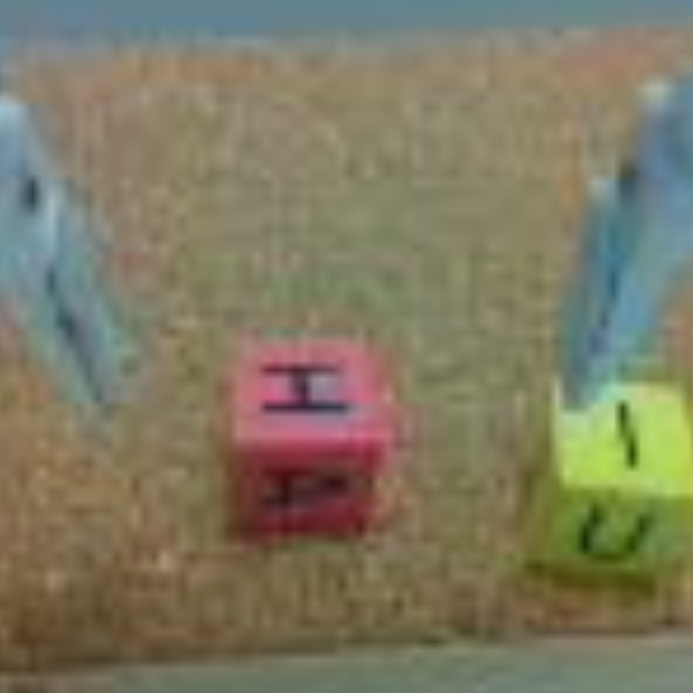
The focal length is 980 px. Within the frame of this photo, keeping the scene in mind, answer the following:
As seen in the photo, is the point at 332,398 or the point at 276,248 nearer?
the point at 332,398

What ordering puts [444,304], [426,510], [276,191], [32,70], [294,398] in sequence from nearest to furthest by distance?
1. [294,398]
2. [426,510]
3. [444,304]
4. [276,191]
5. [32,70]

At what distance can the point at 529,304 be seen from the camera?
32.2 cm

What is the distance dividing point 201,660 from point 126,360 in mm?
95

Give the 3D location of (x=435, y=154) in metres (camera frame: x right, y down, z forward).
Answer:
(0.034, -0.073, 0.375)

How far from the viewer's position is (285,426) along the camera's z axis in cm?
23.3

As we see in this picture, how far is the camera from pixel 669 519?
237 millimetres

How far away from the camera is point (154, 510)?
25.4 cm

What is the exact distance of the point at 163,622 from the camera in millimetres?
234

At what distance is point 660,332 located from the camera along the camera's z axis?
32.1cm

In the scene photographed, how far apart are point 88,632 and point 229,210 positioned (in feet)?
0.520

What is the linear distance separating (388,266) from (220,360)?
7.0cm

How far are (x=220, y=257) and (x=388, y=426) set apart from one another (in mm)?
86

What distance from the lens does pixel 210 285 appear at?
314mm

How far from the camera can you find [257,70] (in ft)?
1.312

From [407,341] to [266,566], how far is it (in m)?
0.090

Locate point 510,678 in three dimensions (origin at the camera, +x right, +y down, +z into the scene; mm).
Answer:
(42, 85, 253)

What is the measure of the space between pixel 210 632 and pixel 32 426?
0.078 metres

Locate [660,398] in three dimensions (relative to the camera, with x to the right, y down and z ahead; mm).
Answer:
(80, 13, 251)

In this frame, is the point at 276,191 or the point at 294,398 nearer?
the point at 294,398

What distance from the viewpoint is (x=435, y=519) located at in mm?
260

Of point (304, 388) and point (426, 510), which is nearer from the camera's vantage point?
point (304, 388)

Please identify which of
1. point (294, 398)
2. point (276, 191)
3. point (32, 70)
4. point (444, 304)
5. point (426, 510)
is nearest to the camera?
point (294, 398)
